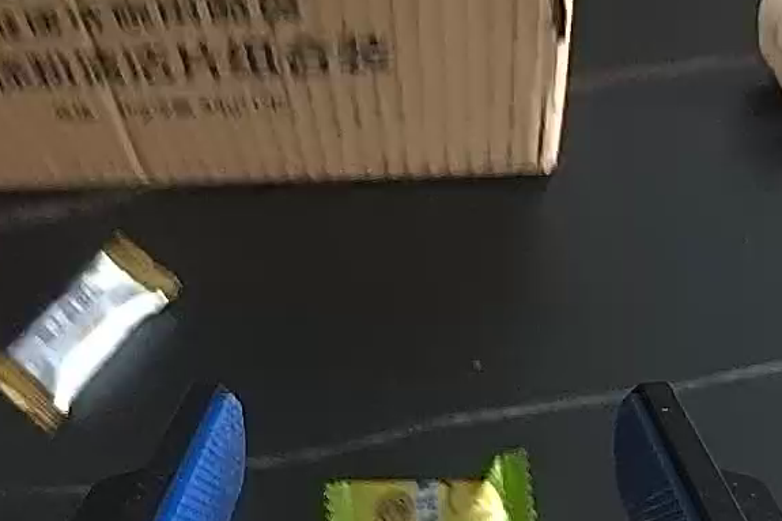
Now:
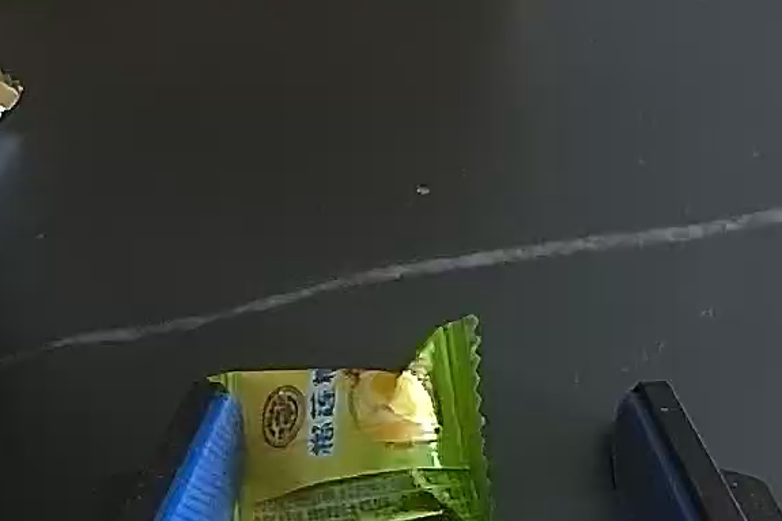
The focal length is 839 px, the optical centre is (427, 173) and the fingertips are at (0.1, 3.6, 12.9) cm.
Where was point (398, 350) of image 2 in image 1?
[477, 468]
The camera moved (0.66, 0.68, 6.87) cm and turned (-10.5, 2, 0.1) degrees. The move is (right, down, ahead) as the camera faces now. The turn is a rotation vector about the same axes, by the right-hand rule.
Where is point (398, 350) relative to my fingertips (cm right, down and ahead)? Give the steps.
In image 1: (477, 468)
Lens distortion: too large to triangulate
Depth ≈ 13.5 cm
Right of the camera = (x - centre x) · depth / focal length = (398 - 427) · 13.5 / 839 = -0.5 cm
Down from the camera = (y - centre y) · depth / focal length = (350 - 173) · 13.5 / 839 = 2.8 cm
From the fingertips = (right, down, depth) - fingertips = (-0.5, 2.8, 13.5) - (0.1, 3.6, 12.9) = (-0.6, -0.8, 0.6) cm
Between the fingers? maybe
